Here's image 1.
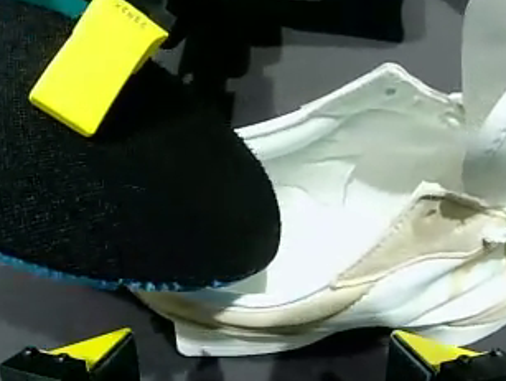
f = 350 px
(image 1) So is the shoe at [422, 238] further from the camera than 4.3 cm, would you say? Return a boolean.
True
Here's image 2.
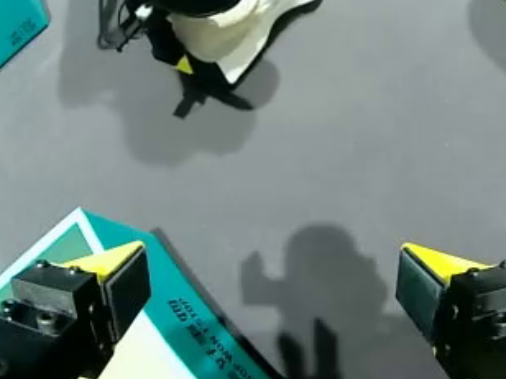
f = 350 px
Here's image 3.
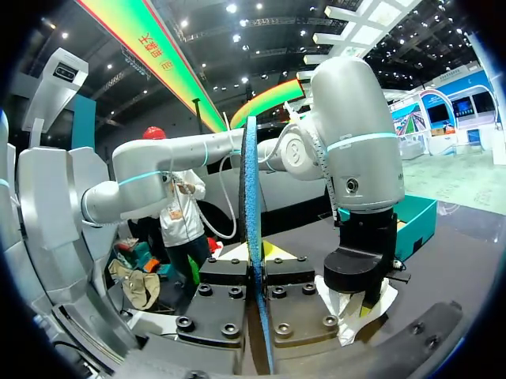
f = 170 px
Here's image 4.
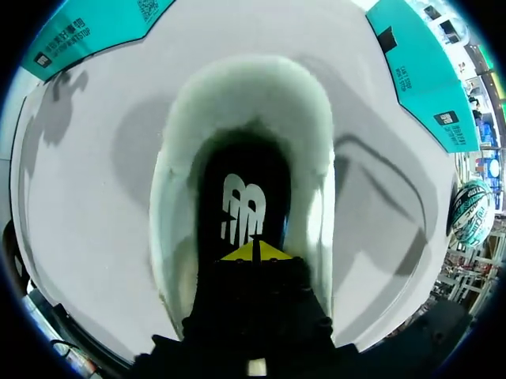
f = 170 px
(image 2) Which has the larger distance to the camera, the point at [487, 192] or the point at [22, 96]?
The point at [22, 96].
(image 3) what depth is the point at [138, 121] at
About 580.5 cm.
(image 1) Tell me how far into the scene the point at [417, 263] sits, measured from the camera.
About 10.9 cm.
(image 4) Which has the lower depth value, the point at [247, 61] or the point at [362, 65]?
The point at [247, 61].
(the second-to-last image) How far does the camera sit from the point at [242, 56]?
About 504.3 cm.
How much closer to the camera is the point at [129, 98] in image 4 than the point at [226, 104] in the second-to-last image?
677.0 cm.
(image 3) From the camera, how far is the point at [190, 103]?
About 615.7 cm.
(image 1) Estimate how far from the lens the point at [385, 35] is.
About 32.5 cm.
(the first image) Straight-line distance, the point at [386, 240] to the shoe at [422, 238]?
About 1.4 cm.
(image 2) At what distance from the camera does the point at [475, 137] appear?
About 34.3 cm.
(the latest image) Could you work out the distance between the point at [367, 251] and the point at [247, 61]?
About 27.5 cm.
